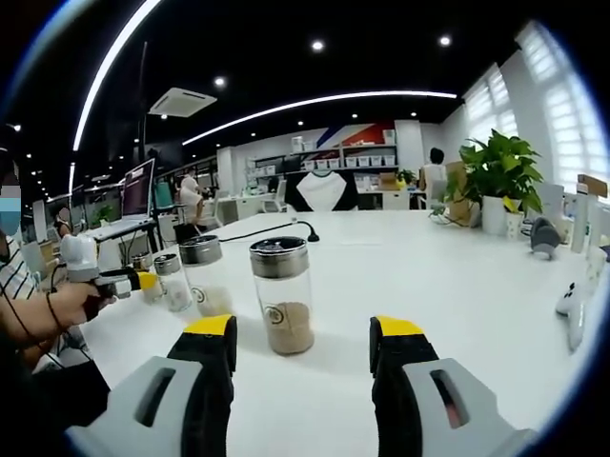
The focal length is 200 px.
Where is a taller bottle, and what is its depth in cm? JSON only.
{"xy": [283, 297], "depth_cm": 17.0}
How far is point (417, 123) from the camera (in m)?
4.02
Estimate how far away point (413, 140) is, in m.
4.16
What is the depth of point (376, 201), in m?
2.99
